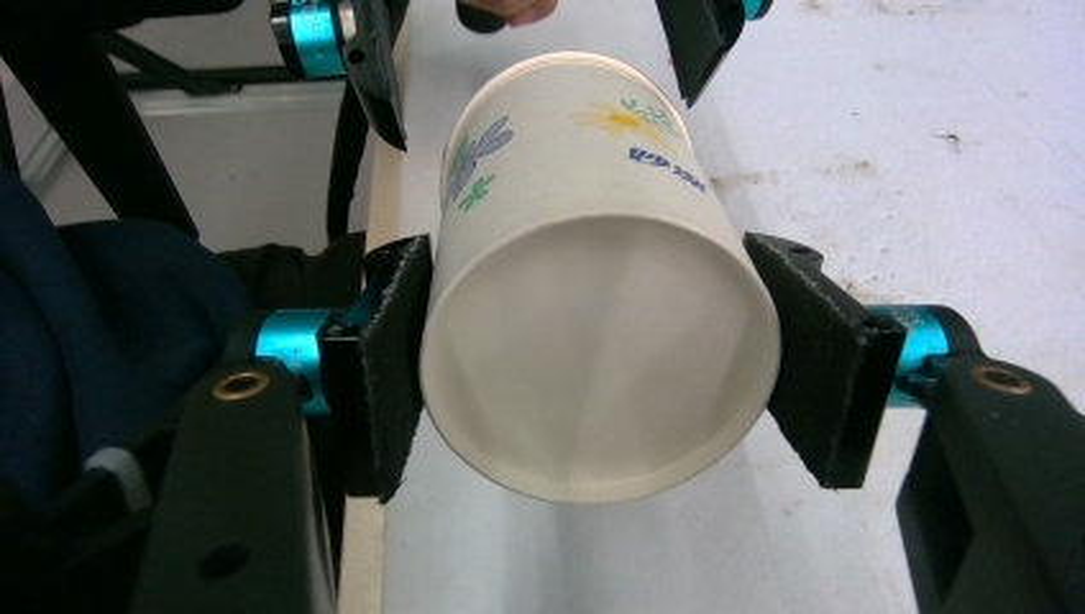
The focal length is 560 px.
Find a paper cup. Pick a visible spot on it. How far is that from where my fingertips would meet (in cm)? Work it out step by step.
Where the fingertips would meet: at (586, 348), depth ≈ 11.2 cm
Paper cup: at (600, 344), depth ≈ 8.2 cm
Forward = object depth − fingertip depth = 8.2 − 11.2 = -3.0 cm
Right of the fingertips ≈ 0.0 cm
Down from the fingertips ≈ -0.3 cm
Total distance = √(forward² + right² + down²) = √((-3.0)² + 0.0² + (-0.3)²) = 3.0 cm
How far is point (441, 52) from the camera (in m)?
0.310
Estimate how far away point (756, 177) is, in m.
0.245
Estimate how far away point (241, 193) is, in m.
1.160
